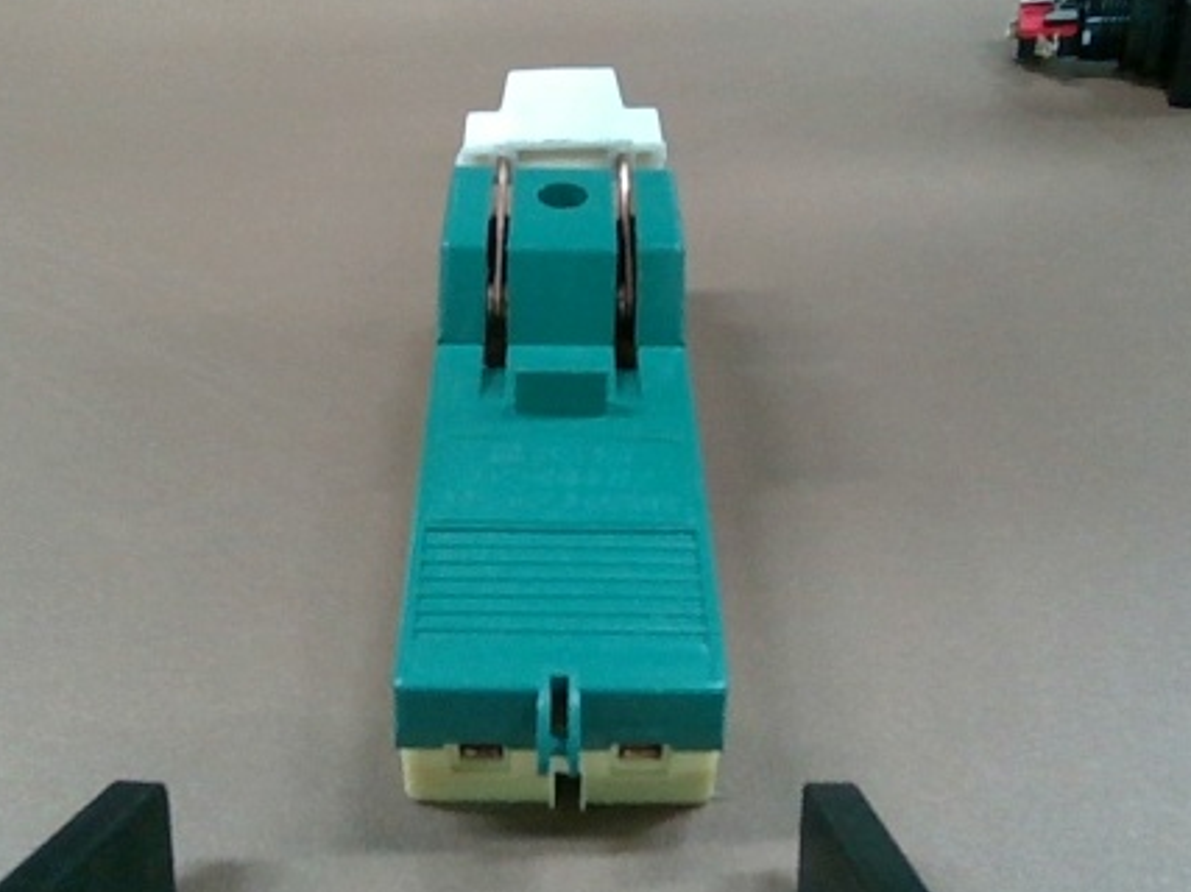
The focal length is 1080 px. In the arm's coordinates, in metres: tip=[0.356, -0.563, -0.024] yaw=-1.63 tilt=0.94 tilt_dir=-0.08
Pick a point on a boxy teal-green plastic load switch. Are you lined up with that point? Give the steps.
Boxy teal-green plastic load switch: at (559, 656)
Where the gripper would land if lowered vertically: (484, 841)
Gap right in the image ≈ 0.012 m
Gap up in the image ≈ 0.004 m
Image right, in the arm's axes = (cos(yaw), sin(yaw)) = (cos(-1.63), sin(-1.63)) = (-0.059, -0.998)
Image up, in the arm's axes = (-sin(yaw), cos(yaw)) = (0.998, -0.059)
Move = gap right × image right + gap up × image up = 0.012 × (-0.059, -0.998) + 0.004 × (0.998, -0.059) = (0.003, -0.012) m
Goal = tip + move = (0.356, -0.563) + (0.003, -0.012) = (0.359, -0.575) m
Distance to move = √(0.003² + (-0.012)²) = 0.012 m
Lined up (within 0.02 m)? 0.012 < 0.02, so yes
